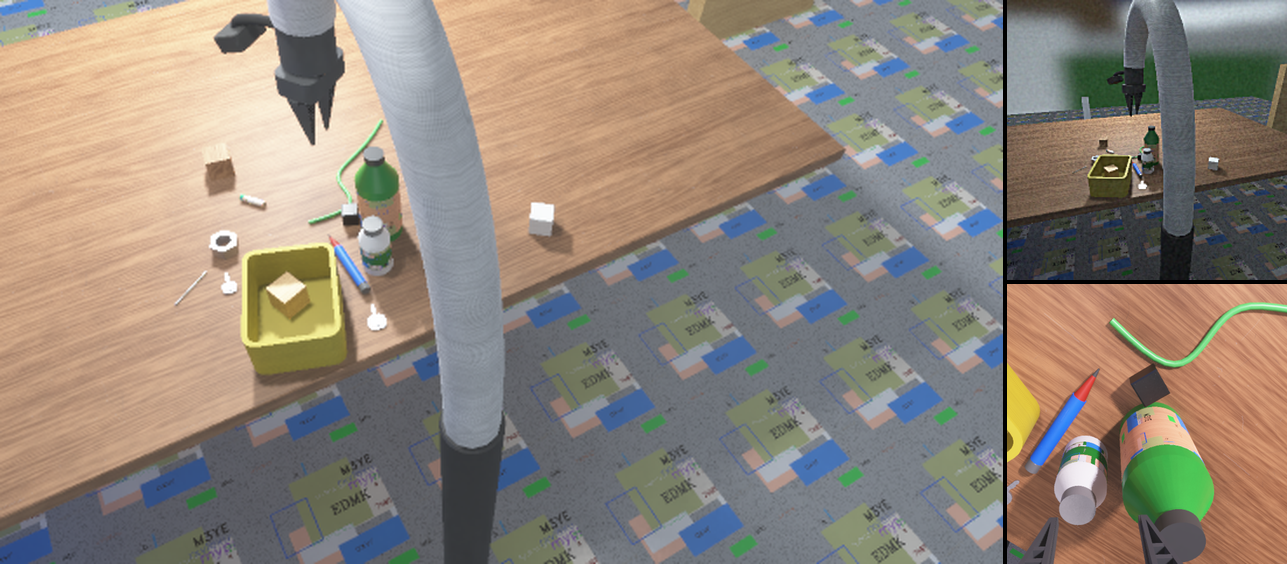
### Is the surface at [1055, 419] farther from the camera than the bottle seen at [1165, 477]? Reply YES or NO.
YES

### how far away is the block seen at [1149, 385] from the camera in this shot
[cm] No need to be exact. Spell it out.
thirty-two centimetres

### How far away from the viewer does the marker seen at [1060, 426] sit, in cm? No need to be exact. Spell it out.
thirty-four centimetres

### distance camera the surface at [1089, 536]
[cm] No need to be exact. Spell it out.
forty-one centimetres

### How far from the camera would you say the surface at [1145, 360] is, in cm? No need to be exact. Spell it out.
thirty-four centimetres

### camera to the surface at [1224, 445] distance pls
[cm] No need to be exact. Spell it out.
thirty-eight centimetres

